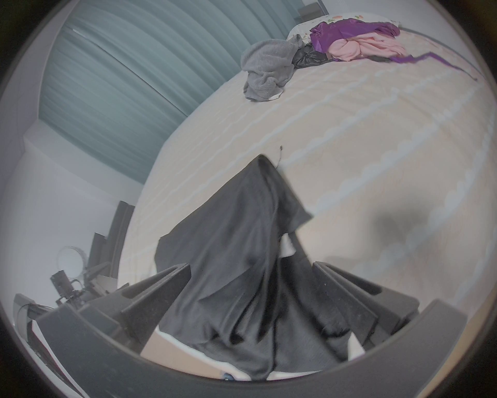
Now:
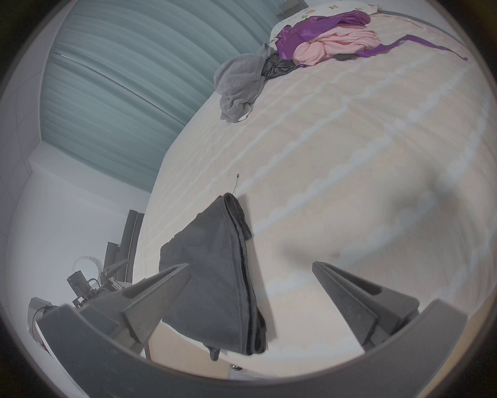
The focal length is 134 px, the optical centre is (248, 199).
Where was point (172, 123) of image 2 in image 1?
[175, 113]
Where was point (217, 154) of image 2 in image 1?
[243, 130]
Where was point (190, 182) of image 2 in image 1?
[203, 163]
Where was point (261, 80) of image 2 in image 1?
[291, 67]
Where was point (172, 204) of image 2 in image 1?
[174, 189]
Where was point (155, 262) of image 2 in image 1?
[148, 256]
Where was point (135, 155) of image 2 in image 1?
[132, 143]
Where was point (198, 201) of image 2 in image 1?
[217, 180]
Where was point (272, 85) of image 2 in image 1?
[305, 72]
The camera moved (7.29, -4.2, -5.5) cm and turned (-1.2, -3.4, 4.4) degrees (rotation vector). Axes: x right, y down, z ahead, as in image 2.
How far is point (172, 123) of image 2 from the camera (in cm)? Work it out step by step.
Match in image 1: (175, 113)
Lens distortion: too large to triangulate
Depth by eye ~ 135.1 cm
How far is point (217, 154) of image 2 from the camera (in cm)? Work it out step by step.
Match in image 1: (243, 130)
Lens distortion: small
With the camera's turn undone = (243, 130) rotated by (1.2, 3.4, -4.4) degrees = (245, 127)
Parallax in x = 245 - 217 = 28 px
Pixels from centre = 245 - 248 = -3 px
Depth = (focal length * move right - pixels from centre * move ahead) / parallax = (134 * 7.29 - (-3) * (-5.5)) / 28 = (976.86 - 16.5) / 28 = 960.36 / 28 = 34.3 cm
